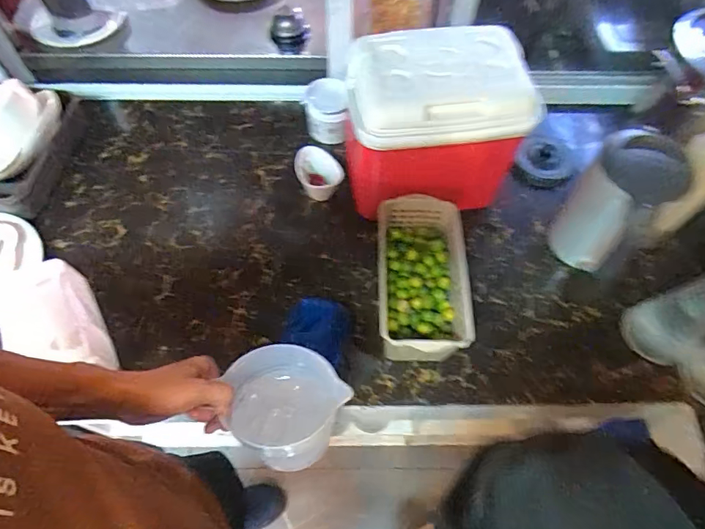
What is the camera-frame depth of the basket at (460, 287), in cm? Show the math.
Edge pixels: (421, 194), (425, 361)
Actual size across the view ~ 28.0 cm
Size in the image = sqrt((425 - 421)**2 + (361 - 194)**2) = 167 px
Focal length ~ 460 px
Depth = focal length * actual size / size in the image = 460 * 28.0 / 167 = 77.1 cm
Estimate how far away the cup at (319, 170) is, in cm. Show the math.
Edge pixels: (319, 146), (319, 201)
Actual size across the view ~ 10.9 cm
Size in the image = 201 - 146 = 55 px
Depth = focal length * actual size / size in the image = 460 * 10.9 / 55 = 91.2 cm
